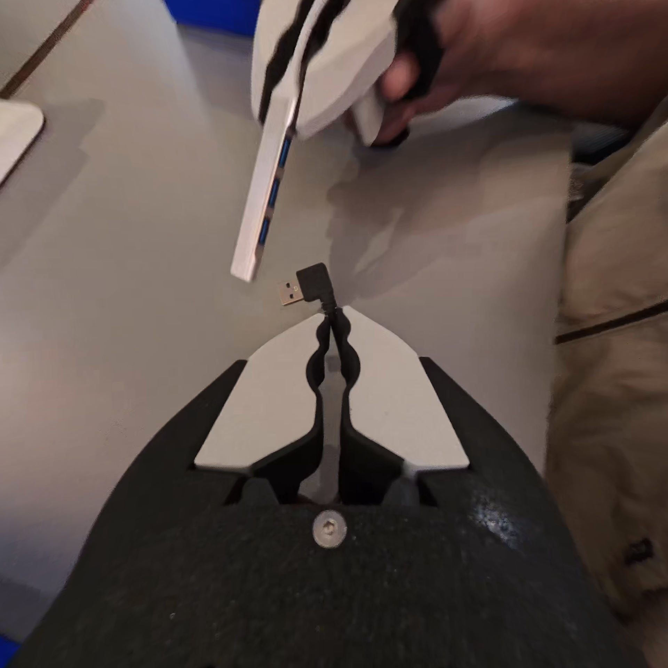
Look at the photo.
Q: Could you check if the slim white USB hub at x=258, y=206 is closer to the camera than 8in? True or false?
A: true
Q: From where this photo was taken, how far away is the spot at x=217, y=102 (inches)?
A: Somewhere near 11.5in.
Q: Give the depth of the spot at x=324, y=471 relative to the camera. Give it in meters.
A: Approximately 0.183m.
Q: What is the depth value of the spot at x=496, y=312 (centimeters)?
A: I'd estimate 20.8cm.
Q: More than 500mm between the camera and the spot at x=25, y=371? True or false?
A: false
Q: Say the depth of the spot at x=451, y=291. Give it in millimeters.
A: 214mm, roughly.
